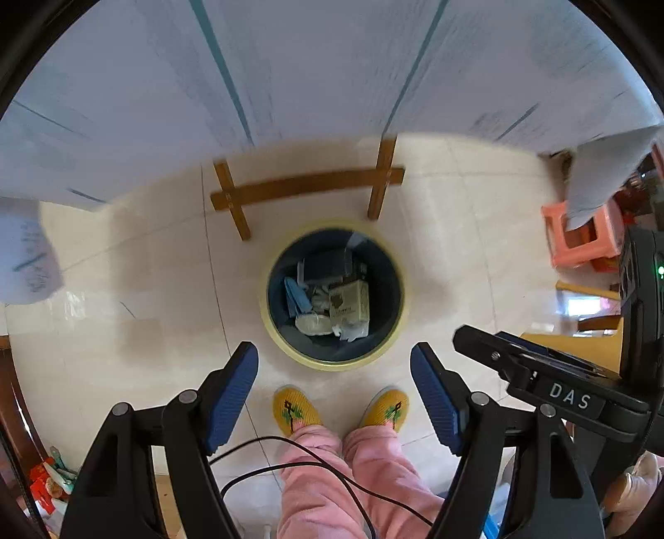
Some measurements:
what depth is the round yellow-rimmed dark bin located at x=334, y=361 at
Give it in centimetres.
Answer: 40.0 centimetres
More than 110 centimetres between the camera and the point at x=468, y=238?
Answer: no
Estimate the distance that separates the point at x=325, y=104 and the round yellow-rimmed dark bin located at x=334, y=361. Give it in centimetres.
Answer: 36.5 centimetres
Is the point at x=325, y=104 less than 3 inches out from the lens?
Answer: no
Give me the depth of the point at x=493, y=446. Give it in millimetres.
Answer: 49 millimetres
